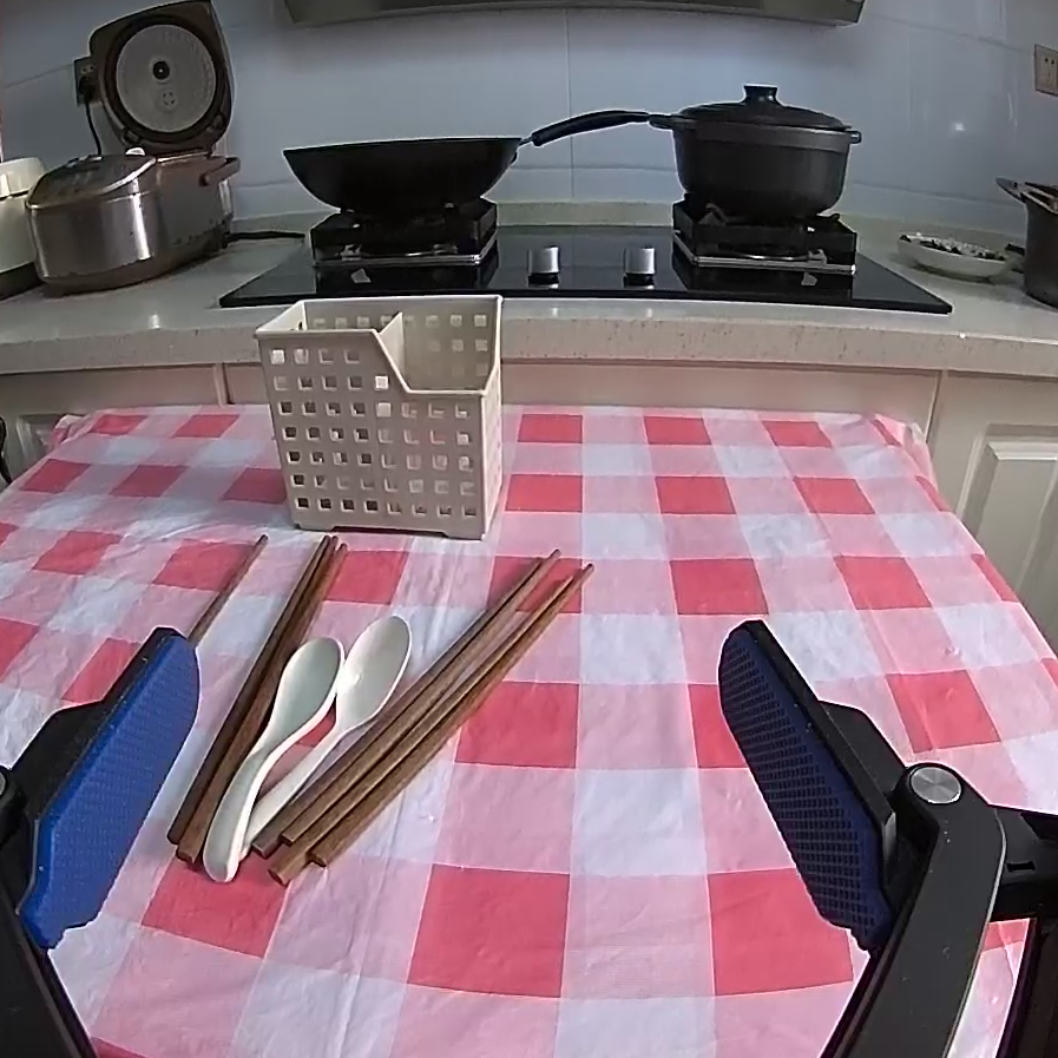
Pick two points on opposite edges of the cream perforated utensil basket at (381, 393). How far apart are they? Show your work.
True span ≈ 16.3 cm
Edges: (378, 299), (380, 529)
Span in pixels = √((380 - 378)² + (529 - 299)²) = 230 px
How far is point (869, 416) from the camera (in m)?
0.636
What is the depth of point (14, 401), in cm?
79.0
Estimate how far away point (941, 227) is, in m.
1.070
